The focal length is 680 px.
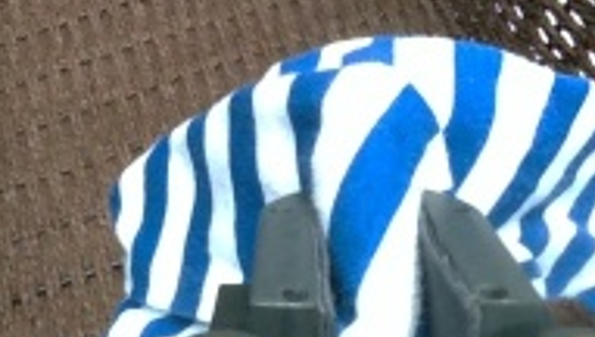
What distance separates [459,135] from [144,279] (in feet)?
0.231

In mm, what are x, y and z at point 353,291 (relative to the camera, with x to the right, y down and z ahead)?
(8, 17, 90)

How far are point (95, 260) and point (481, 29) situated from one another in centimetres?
19.1

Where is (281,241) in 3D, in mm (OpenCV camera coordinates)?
(-2, 10, 89)

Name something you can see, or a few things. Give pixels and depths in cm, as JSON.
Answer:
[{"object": "cloth", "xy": [412, 176], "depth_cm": 9.8}]

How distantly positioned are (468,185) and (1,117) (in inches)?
10.06

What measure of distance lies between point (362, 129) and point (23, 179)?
8.98 inches

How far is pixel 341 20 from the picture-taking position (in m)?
0.326

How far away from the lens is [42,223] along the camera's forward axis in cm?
27.7

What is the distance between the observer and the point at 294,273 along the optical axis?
81 millimetres

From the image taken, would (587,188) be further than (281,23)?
No

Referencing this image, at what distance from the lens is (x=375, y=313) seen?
3.48 inches

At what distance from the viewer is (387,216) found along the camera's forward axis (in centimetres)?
9.4

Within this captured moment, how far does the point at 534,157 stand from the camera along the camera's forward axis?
10.8 centimetres

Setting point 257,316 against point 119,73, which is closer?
point 257,316

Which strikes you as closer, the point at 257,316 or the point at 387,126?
the point at 257,316

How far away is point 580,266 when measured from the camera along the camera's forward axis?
0.123m

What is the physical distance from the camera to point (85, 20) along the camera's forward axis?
0.330 m
